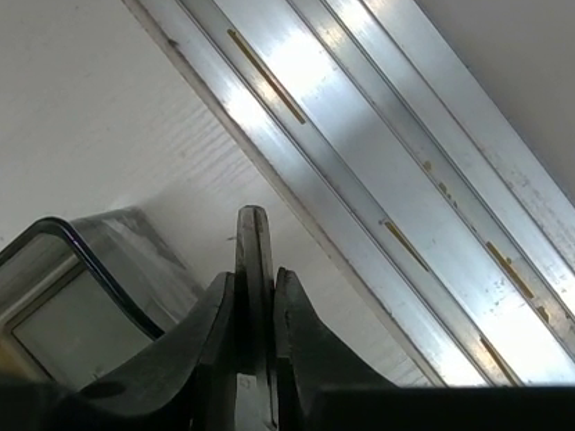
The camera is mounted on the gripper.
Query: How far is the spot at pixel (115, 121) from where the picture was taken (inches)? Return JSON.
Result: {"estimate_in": 8}
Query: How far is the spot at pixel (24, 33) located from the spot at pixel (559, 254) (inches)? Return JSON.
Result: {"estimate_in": 8}
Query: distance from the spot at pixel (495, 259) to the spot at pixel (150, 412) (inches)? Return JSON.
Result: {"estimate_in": 8}
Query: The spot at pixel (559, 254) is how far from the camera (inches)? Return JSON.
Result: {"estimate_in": 8}
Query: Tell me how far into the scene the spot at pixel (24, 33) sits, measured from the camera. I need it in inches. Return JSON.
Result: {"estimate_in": 7}
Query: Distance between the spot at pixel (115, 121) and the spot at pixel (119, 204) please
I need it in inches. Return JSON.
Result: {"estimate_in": 1}
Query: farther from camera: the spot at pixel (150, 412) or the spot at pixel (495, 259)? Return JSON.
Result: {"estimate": "spot at pixel (495, 259)"}
